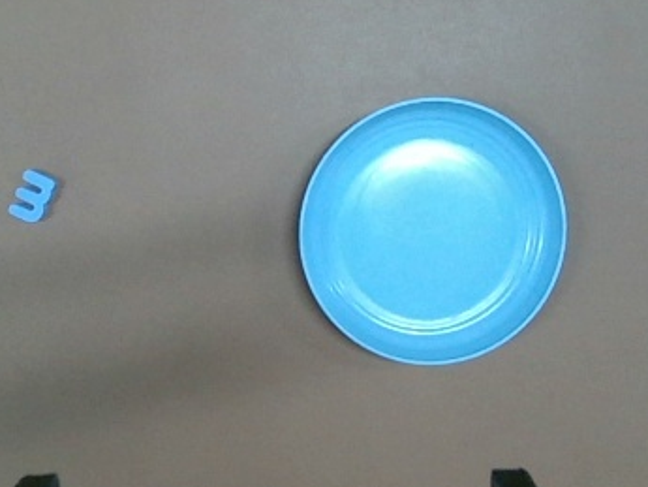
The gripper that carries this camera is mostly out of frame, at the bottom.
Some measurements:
1. Does the TCP fall short of the blue plate at [432, 205] after 21 cm along its heading?
Yes.
2. In which lateral direction, left or right, does the blue plate at [432, 205] sit relative to the gripper?
right
3. Where is the blue plate at [432, 205] vertically relative to where my hand is pointing, in the wrist camera image in cm?
2.3 up
